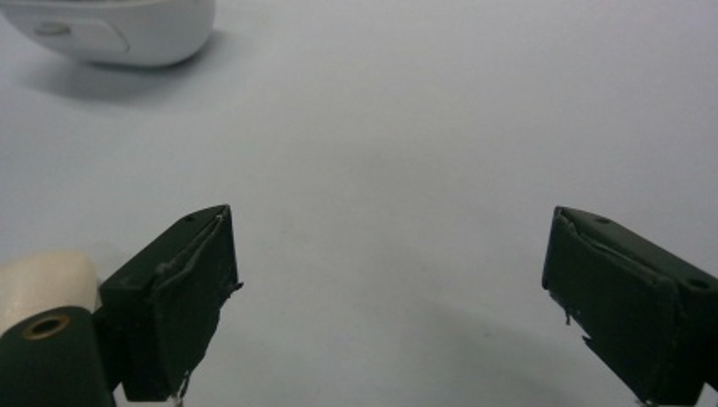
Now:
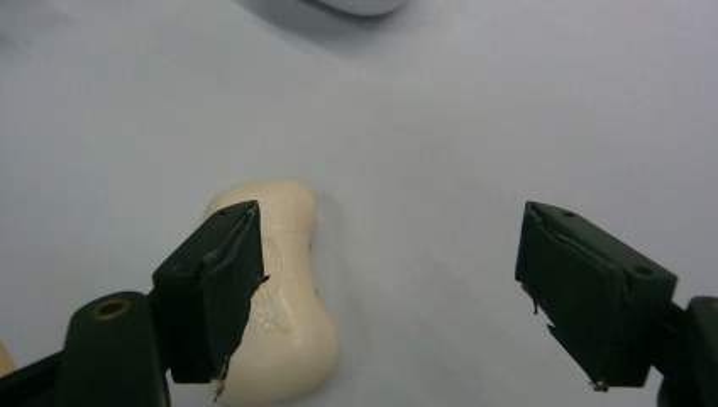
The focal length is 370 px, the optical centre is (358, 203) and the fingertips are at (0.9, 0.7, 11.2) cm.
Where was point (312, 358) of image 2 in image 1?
out of view
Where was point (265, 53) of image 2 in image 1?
[59, 127]
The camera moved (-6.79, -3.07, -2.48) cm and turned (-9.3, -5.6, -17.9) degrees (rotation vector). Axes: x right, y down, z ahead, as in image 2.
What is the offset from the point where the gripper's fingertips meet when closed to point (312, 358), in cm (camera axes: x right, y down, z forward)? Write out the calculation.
Same point in image 1: out of view, so can't triangulate
Estimated depth ~ 13.3 cm
Right of the camera = (x - centre x) * depth / focal length = (312 - 358) * 13.3 / 370 = -1.7 cm
Down from the camera = (y - centre y) * depth / focal length = (358 - 203) * 13.3 / 370 = 5.6 cm
Offset = (right, down, depth) - fingertips = (-1.7, 5.6, 13.3) - (0.9, 0.7, 11.2) = (-2.6, 4.9, 2.1) cm
Between the fingers? no
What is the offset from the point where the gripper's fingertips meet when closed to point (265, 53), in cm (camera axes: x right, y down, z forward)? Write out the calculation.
Same point in image 1: (59, 127)
Lens distortion: small
Without the rotation = (59, 127) rotated by (9.3, 5.6, 17.9) degrees = (143, -14)
Disparity in x = 143 - 265 = -122 px
Pixels from centre = 143 - 358 = -215 px
Depth = (focal length * move right - pixels from centre * move ahead) / disparity = (370 * (-6.79) - (-215) * (-2.48)) / (-122) = (-2512.3 - 533.2) / (-122) = -3045.5 / (-122) = 25.0 cm
Right of the camera = (x - centre x) * depth / focal length = (265 - 358) * 25.0 / 370 = -6.3 cm
Down from the camera = (y - centre y) * depth / focal length = (53 - 203) * 25.0 / 370 = -10.1 cm
Offset = (right, down, depth) - fingertips = (-6.3, -10.1, 25.0) - (0.9, 0.7, 11.2) = (-7.2, -10.8, 13.8) cm
Between the fingers? no
